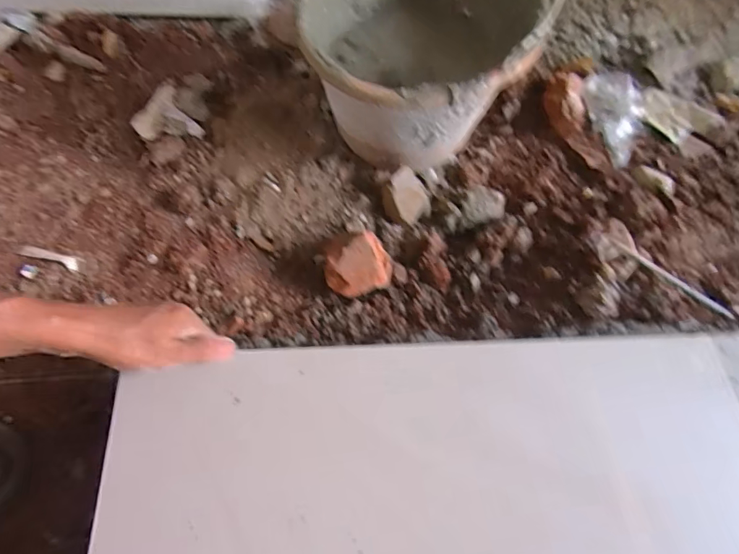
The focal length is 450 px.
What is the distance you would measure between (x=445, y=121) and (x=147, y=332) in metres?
0.38

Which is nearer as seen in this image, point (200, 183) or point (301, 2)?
point (301, 2)

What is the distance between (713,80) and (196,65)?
86.2 cm

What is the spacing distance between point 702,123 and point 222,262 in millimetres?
764

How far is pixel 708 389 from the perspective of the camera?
1.498 ft

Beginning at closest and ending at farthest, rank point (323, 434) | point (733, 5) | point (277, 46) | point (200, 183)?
1. point (323, 434)
2. point (200, 183)
3. point (277, 46)
4. point (733, 5)

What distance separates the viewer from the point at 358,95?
1.493 feet

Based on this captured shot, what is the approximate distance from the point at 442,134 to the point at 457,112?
43mm

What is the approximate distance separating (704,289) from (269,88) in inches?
26.16

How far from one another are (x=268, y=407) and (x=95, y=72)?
631mm

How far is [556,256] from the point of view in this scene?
22.87 inches

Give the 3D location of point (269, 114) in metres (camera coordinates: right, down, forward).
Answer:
(-0.142, -0.232, 0.641)

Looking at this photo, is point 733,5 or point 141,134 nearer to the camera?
point 141,134

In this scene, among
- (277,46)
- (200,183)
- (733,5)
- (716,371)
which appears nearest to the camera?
(716,371)

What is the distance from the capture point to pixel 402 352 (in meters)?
0.43

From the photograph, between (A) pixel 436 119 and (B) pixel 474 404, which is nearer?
(B) pixel 474 404

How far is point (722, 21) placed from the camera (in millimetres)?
856

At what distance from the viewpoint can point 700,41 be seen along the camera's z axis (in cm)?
80.3

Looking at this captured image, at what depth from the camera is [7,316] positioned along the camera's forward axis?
320 millimetres

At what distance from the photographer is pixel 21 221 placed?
584mm

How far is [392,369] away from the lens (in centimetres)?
42.2

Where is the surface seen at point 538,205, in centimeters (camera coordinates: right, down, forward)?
(23.7, -10.0, 63.0)

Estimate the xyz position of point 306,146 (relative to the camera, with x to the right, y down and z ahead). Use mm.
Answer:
(-90, -186, 642)
